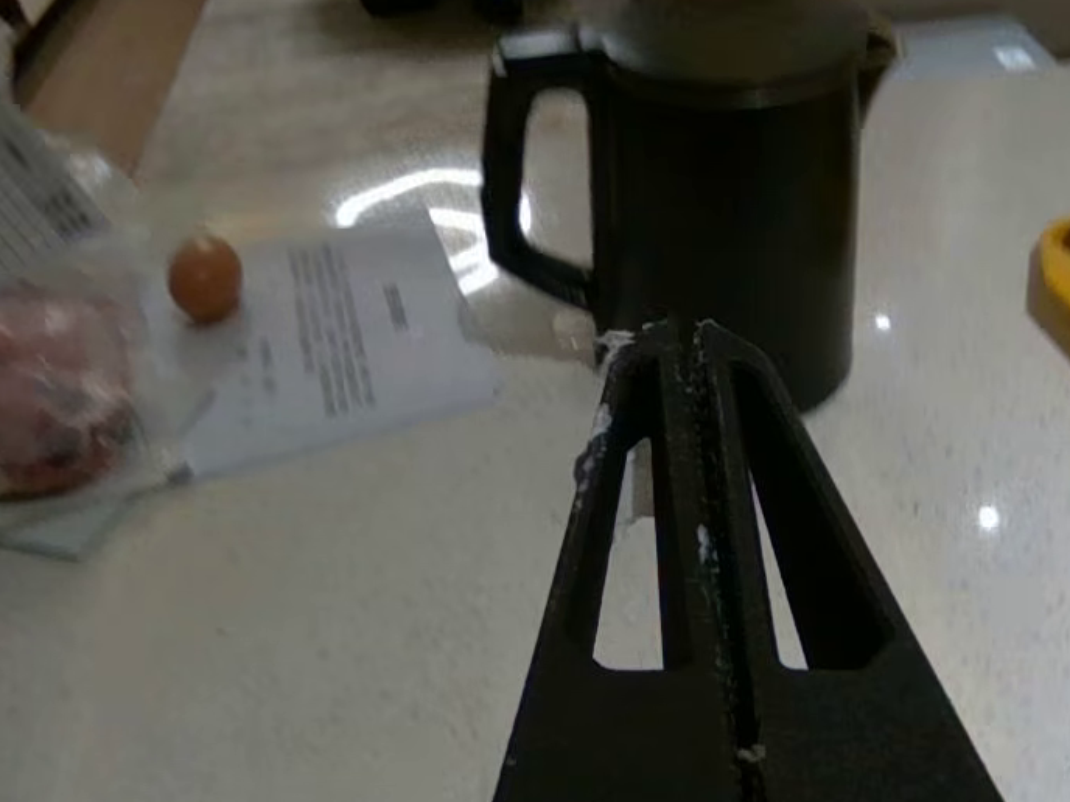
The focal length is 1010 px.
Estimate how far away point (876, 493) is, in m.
0.473
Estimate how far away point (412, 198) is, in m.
0.698
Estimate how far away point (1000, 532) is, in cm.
45.0
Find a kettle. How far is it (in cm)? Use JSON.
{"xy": [727, 167], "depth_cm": 41.8}
